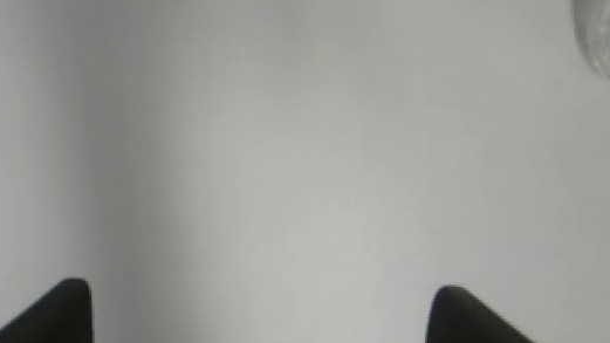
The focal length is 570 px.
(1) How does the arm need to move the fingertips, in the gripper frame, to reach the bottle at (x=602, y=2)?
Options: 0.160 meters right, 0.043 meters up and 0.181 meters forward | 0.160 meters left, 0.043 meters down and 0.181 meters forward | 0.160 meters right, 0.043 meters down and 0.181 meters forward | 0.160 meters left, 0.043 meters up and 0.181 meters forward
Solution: 0.160 meters right, 0.043 meters up and 0.181 meters forward
